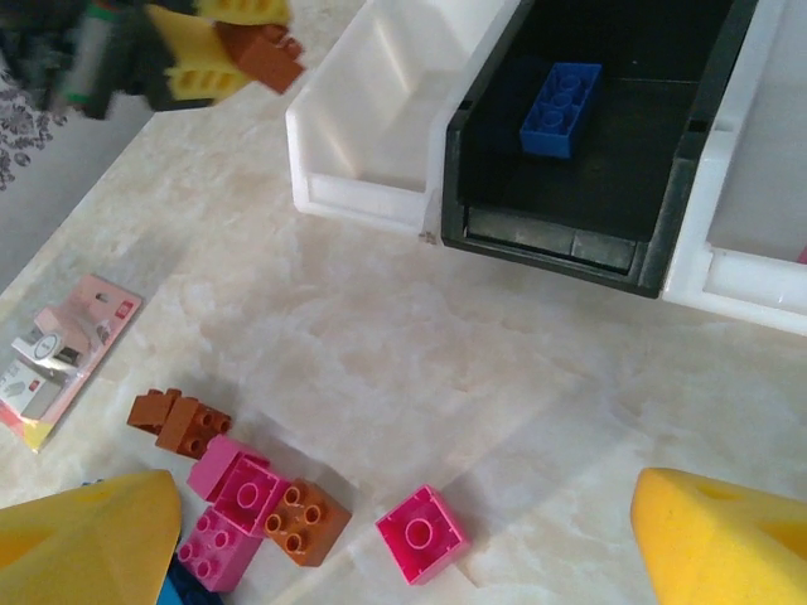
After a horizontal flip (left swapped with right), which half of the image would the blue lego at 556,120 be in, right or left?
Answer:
left
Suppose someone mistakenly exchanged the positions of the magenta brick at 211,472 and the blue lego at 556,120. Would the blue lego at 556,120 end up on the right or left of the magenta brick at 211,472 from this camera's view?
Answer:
left
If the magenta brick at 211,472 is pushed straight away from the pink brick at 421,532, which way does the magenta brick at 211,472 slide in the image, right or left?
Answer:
left
